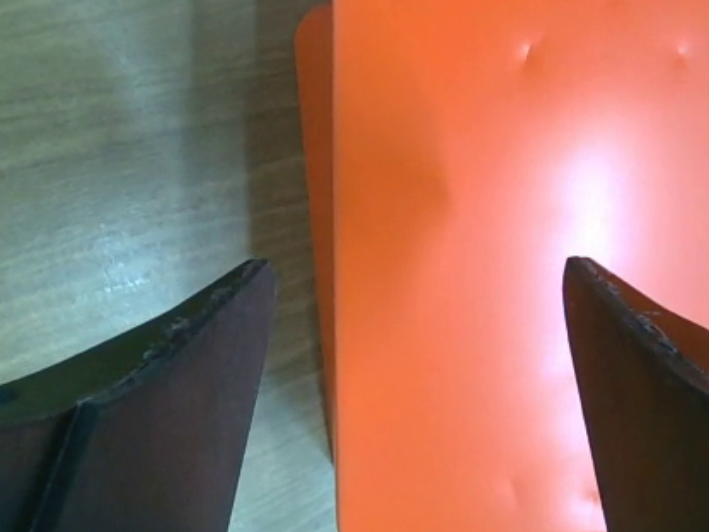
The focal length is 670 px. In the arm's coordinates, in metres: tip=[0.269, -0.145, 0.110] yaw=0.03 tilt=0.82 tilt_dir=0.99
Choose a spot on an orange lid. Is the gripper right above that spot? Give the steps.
Orange lid: pixel (703, 99)
Spot straight below the gripper: (333, 226)
Gap right in the picture ≈ 0.101 m
Gap up in the picture ≈ 0.033 m
Picture right, in the arm's axes = (cos(yaw), sin(yaw)) = (cos(0.03), sin(0.03)) = (1.000, 0.030)
Picture up, in the arm's axes = (-sin(yaw), cos(yaw)) = (-0.030, 1.000)
Move = gap right × picture right + gap up × picture up = 0.101 × (1.000, 0.030) + 0.033 × (-0.030, 1.000) = (0.100, 0.036) m
Target = tip + move = (0.269, -0.145) + (0.100, 0.036) = (0.369, -0.109) m
Distance to move = √(0.100² + 0.036²) = 0.106 m
Lined up (within 0.02 m)? 0.106 ≥ 0.02, so no
